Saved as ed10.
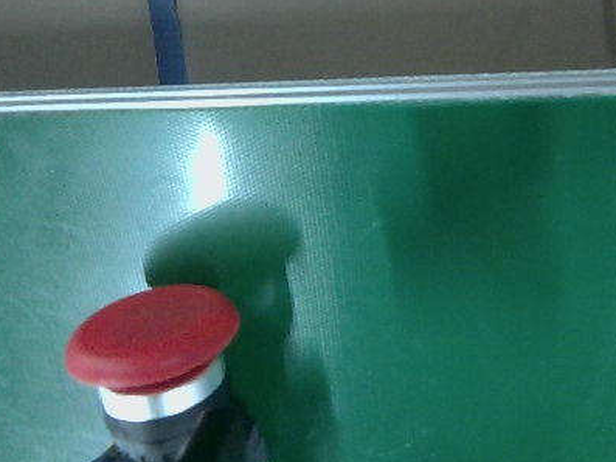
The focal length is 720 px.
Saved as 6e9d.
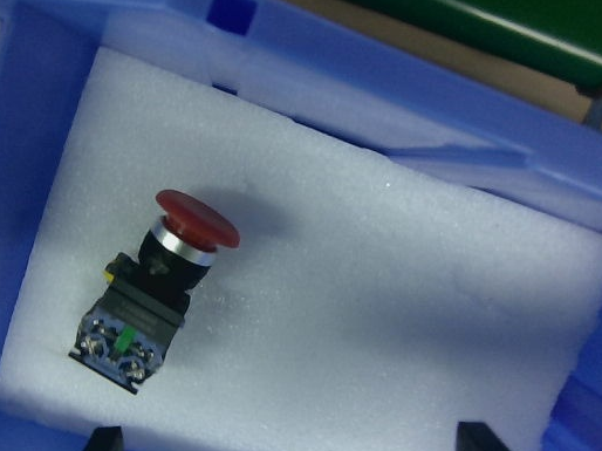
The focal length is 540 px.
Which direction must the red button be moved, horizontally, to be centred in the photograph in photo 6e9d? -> right
